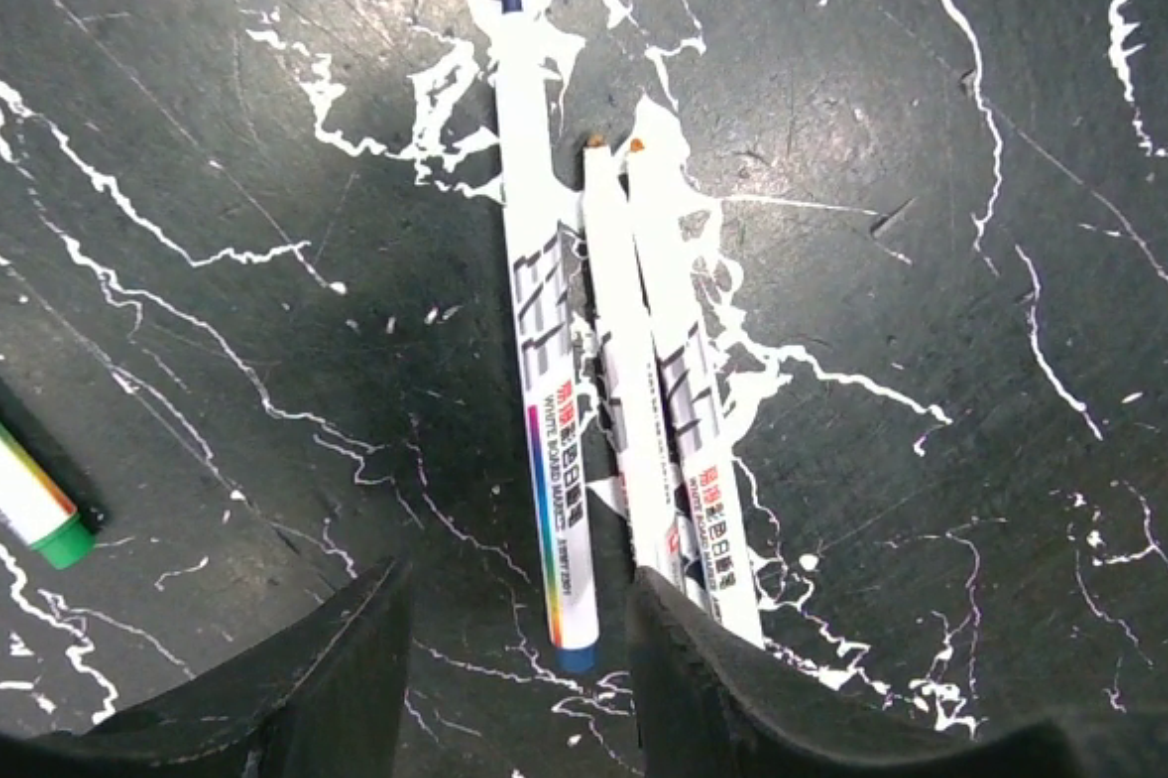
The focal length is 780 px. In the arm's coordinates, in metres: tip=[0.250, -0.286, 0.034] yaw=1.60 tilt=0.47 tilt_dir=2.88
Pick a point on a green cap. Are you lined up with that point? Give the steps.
Green cap: pixel (70, 542)
Spot straight below the gripper: (504, 528)
Gap right in the image: about -0.084 m
Gap up in the image: about 0.006 m
Image right, in the arm's axes = (cos(yaw), sin(yaw)) = (cos(1.60), sin(1.60)) = (-0.029, 1.000)
Image up, in the arm's axes = (-sin(yaw), cos(yaw)) = (-1.000, -0.029)
Move = gap right * image right + gap up * image up = -0.084 * (-0.029, 1.000) + 0.006 * (-1.000, -0.029) = (-0.004, -0.084) m
Target = tip + move = (0.250, -0.286) + (-0.004, -0.084) = (0.246, -0.370) m
Length of the move = sqrt((-0.004)^2 + (-0.084)^2) = 0.084 m
Lined up (within 0.02 m)? 0.084 >= 0.02, so no
